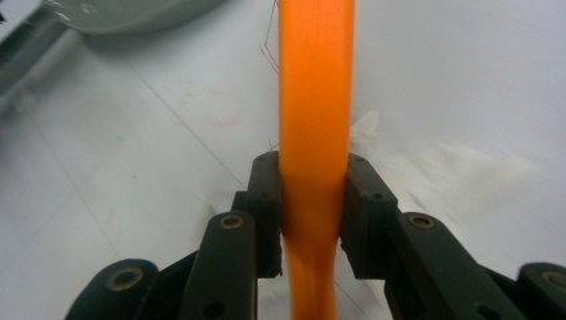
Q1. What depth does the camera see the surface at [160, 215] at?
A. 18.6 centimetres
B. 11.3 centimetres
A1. A. 18.6 centimetres

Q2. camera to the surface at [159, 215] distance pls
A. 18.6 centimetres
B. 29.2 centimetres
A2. A. 18.6 centimetres

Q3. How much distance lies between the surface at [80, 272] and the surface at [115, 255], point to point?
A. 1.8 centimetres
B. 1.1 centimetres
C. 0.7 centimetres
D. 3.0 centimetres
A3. D. 3.0 centimetres

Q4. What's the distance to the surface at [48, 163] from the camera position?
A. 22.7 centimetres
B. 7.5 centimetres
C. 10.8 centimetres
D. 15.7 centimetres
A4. A. 22.7 centimetres

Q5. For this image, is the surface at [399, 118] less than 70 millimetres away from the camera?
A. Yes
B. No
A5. B. No

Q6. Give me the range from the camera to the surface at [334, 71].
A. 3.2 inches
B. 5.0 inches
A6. A. 3.2 inches

